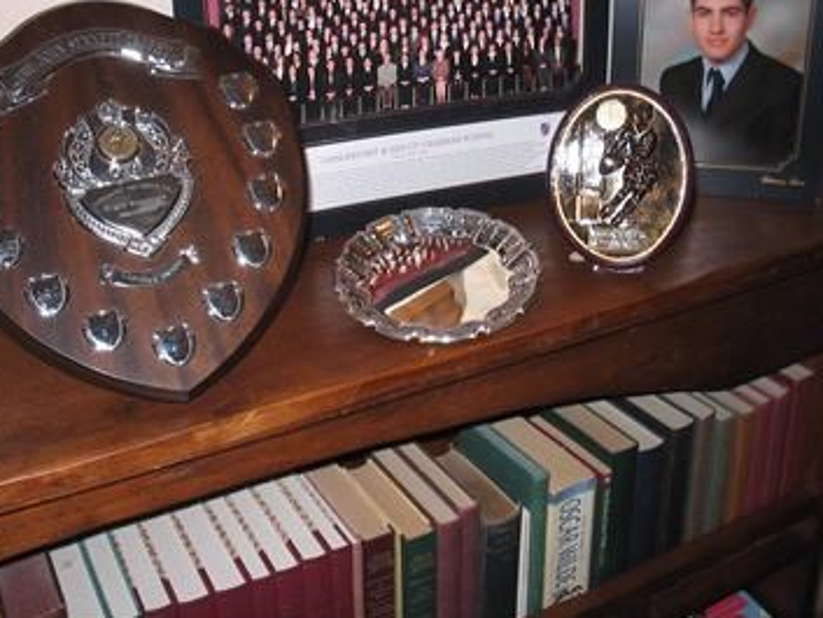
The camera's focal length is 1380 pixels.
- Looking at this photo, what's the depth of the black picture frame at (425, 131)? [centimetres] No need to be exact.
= 114
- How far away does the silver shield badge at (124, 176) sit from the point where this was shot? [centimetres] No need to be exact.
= 95
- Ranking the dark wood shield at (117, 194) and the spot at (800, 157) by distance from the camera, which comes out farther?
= spot at (800, 157)
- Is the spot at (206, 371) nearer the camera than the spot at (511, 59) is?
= Yes
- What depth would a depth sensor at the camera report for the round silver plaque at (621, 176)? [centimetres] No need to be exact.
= 108
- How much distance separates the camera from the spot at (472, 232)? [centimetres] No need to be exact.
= 110
